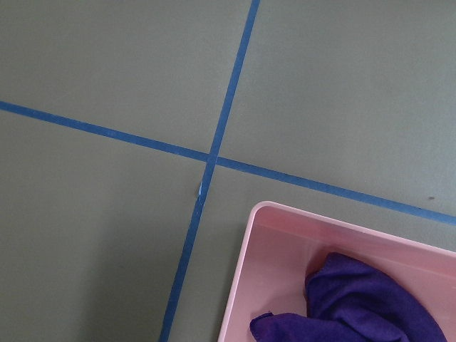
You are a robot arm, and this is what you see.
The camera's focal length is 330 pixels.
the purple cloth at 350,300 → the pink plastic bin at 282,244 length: 87 mm.
